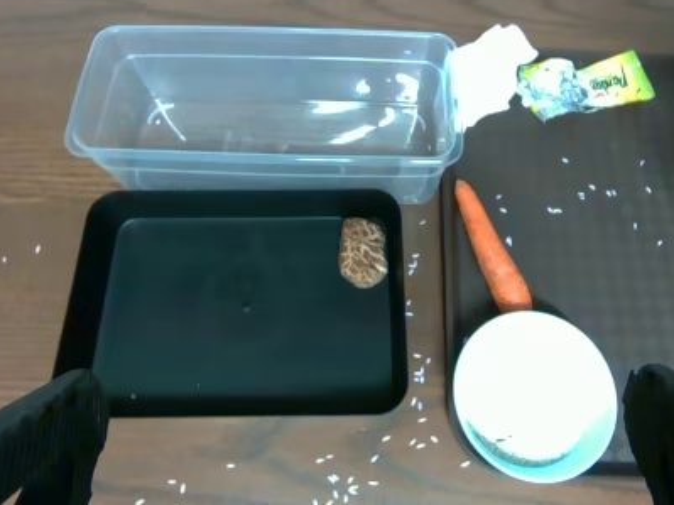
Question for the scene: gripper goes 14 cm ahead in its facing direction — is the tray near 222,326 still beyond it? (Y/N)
Y

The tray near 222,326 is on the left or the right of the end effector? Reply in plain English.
The tray near 222,326? left.

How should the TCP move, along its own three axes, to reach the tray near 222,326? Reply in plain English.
The gripper should go 12.4 cm to the left, 23.0 cm down and 30.2 cm forward.

